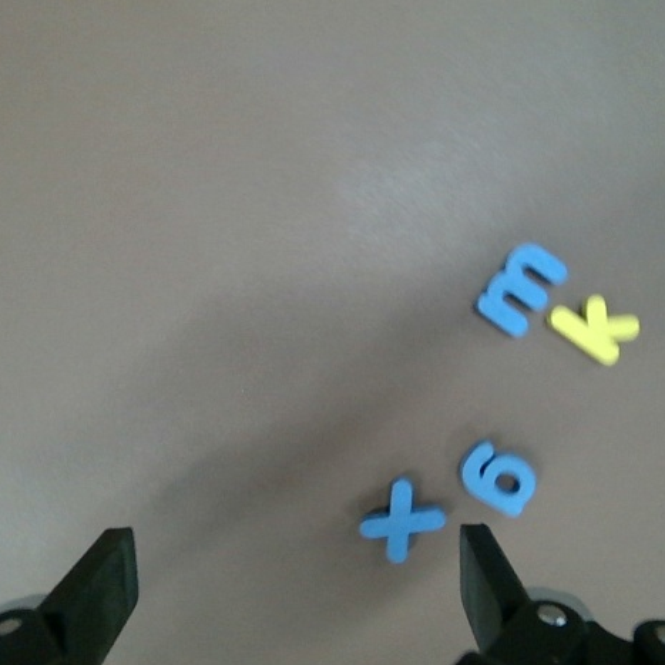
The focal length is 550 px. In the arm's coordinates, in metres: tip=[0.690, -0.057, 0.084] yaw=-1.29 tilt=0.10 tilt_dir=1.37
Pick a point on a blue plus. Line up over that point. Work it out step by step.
Blue plus: at (406, 521)
Going straight down, the gripper lands at: (325, 451)
Error right in the image ~ 0.036 m
Error up in the image ~ -0.030 m
Image right, in the arm's axes = (cos(yaw), sin(yaw)) = (cos(-1.29), sin(-1.29)) = (0.277, -0.961)
Image up, in the arm's axes = (-sin(yaw), cos(yaw)) = (0.961, 0.277)
Move = error right * image right + error up * image up = 0.036 * (0.277, -0.961) + (-0.030) * (0.961, 0.277) = (-0.019, -0.043) m
New position = tip + move = (0.690, -0.057) + (-0.019, -0.043) = (0.671, -0.100) m
Length of the move = sqrt((-0.019)**2 + (-0.043)**2) = 0.047 m
Already lined up (within 0.02 m)? 0.047 >= 0.02, so no
